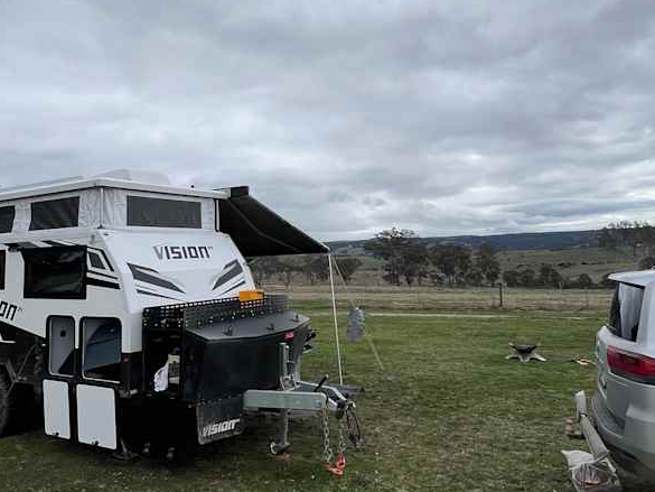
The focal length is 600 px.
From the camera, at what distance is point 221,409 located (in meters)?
6.08

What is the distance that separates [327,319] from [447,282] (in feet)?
144

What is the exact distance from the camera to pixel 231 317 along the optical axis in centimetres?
647

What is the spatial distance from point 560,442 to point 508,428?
694 millimetres

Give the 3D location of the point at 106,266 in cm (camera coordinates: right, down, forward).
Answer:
(-222, 18, 599)

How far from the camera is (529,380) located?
33.2 ft

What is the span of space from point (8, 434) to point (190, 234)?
3.24 metres

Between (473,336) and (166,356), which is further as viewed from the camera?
(473,336)

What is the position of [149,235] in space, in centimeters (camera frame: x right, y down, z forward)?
(-199, -14, 664)

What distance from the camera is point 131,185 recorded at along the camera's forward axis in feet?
21.4

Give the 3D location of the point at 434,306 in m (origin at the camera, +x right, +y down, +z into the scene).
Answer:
(5.01, 2.69, 28.62)

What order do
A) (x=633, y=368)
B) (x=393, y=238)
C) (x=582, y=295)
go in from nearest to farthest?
(x=633, y=368) → (x=582, y=295) → (x=393, y=238)

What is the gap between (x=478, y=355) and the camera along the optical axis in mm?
12787

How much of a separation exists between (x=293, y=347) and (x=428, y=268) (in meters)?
59.3

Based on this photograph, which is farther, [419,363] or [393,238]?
[393,238]

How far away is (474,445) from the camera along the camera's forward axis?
6877mm

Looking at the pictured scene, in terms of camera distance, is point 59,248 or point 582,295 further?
point 582,295

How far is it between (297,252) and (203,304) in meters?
3.09

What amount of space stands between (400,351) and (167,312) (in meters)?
8.57

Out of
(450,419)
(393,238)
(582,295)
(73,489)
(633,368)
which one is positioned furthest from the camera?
(393,238)

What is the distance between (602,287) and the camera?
4781cm

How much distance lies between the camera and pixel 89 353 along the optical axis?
6.25 meters

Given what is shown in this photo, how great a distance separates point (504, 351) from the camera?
13236 mm
